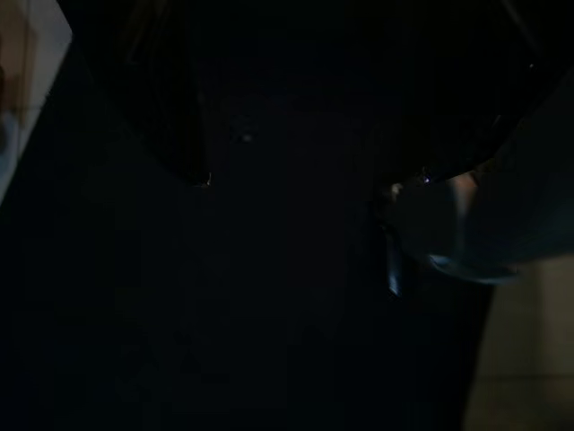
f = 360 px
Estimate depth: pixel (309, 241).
The depth is 538 millimeters.

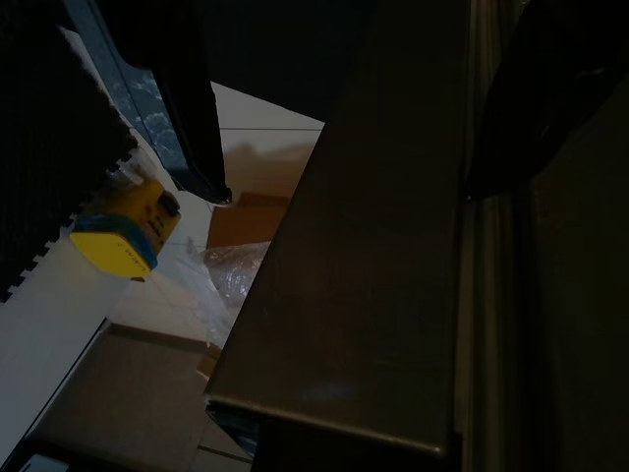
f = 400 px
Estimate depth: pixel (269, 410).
The depth is 72 millimeters.

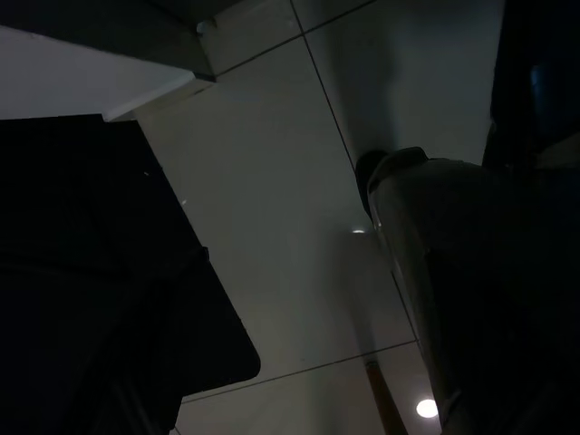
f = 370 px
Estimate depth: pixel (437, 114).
The depth is 574 millimeters.

